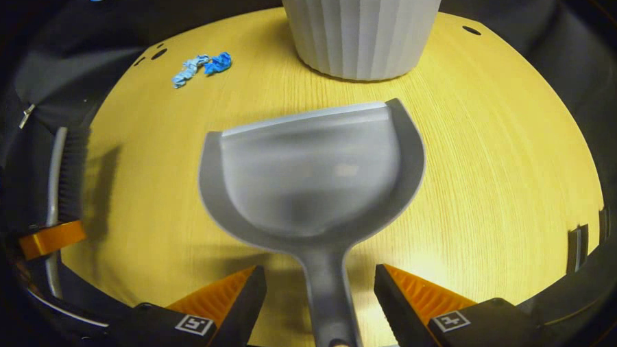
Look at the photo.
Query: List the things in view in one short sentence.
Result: In view are a grey dustpan, a ribbed grey container, crumpled blue scraps, a brush with a grey handle, a yellow wooden surface and black and orange gripper fingers.
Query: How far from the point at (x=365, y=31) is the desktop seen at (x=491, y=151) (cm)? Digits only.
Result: 20.0
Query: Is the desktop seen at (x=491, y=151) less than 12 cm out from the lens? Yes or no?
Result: No.
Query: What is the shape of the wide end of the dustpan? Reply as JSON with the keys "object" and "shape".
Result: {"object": "dustpan", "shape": "roughly a half circle with one straight edge"}
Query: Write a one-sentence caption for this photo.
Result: A robot gripper reaches toward a grey dustpan on a yellow wooden surface, with crumpled blue scraps and a ribbed grey container beyond it.
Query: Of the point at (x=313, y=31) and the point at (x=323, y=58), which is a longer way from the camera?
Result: point at (x=323, y=58)
